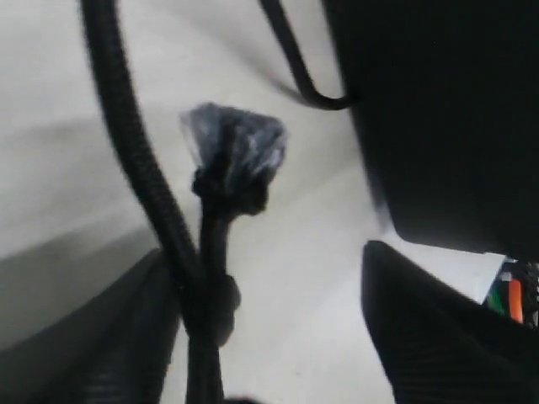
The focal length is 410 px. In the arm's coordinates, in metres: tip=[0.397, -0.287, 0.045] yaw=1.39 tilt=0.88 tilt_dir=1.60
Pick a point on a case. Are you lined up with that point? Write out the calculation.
Case: pixel (438, 110)
Where the gripper would land if it went straight down: (146, 244)
Offset right in the image ≈ 0.150 m
Offset up in the image ≈ 0.050 m
Image right, in the arm's axes = (cos(yaw), sin(yaw)) = (cos(1.39), sin(1.39)) = (0.180, 0.984)
Image up, in the arm's axes = (-sin(yaw), cos(yaw)) = (-0.984, 0.180)
Move = offset right × image right + offset up × image up = 0.150 × (0.180, 0.984) + 0.050 × (-0.984, 0.180) = (-0.022, 0.157) m
Target = tip + move = (0.397, -0.287) + (-0.022, 0.157) = (0.375, -0.130) m
Distance to move = √((-0.022)² + 0.157²) = 0.159 m
Lined up (within 0.02 m)? 0.159 ≥ 0.02, so no
